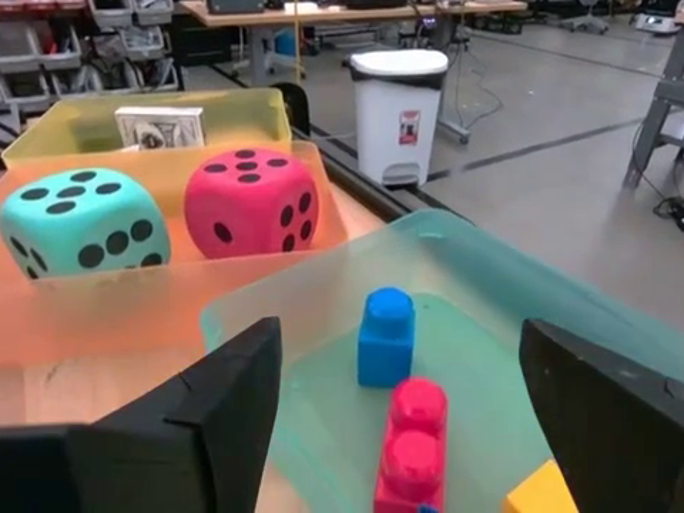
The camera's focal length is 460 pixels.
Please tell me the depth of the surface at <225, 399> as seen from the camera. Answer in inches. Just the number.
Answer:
2.8
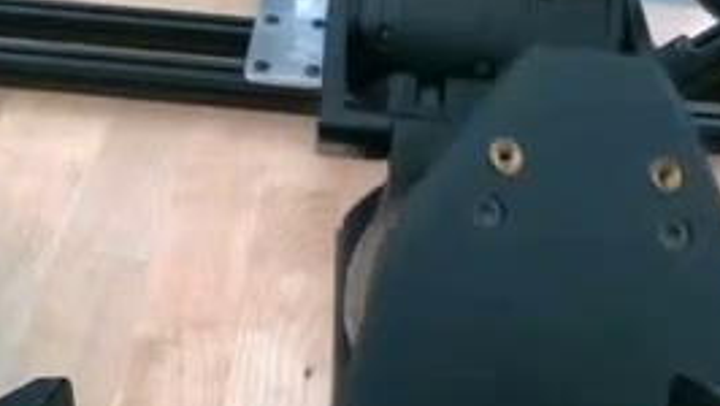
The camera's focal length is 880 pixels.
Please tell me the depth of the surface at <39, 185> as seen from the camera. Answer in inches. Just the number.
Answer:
17.9
